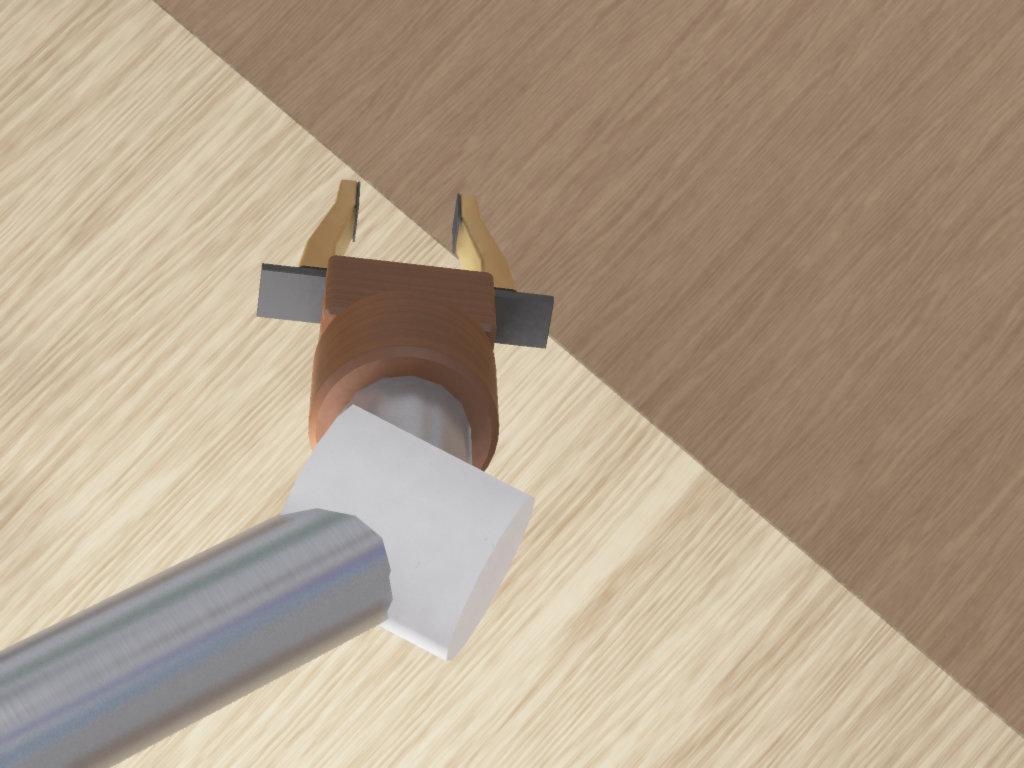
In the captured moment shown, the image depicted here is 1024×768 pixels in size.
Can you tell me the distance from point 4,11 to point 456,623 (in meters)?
0.744

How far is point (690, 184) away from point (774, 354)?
17.9 centimetres

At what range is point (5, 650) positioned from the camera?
2.612ft

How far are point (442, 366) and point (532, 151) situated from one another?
1.302 meters

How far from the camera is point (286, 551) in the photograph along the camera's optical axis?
830 mm

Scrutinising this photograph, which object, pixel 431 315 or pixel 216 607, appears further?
pixel 431 315

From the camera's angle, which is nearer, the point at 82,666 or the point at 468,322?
the point at 82,666

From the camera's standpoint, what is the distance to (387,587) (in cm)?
84.6

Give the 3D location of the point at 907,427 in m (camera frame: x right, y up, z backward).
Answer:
(0.350, -0.038, -2.122)

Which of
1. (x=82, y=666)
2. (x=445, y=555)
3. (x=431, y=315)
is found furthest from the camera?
(x=431, y=315)

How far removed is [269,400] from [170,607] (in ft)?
1.882

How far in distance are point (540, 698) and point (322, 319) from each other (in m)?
0.399

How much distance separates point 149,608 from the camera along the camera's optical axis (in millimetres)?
807

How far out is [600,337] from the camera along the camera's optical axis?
2.151 metres

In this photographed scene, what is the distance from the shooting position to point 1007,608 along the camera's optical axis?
2.071 metres

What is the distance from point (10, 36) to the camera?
1450 mm

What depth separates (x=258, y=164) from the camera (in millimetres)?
1423

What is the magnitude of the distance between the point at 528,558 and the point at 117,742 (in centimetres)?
57.2

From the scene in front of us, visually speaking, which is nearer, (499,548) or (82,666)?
(82,666)

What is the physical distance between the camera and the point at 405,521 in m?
0.844

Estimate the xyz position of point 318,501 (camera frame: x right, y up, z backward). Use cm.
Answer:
(-6.8, -4.1, -84.8)

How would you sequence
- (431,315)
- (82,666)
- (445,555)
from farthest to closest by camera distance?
(431,315) > (445,555) > (82,666)

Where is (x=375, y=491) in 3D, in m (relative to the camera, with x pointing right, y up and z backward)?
(-0.048, -0.038, -0.847)
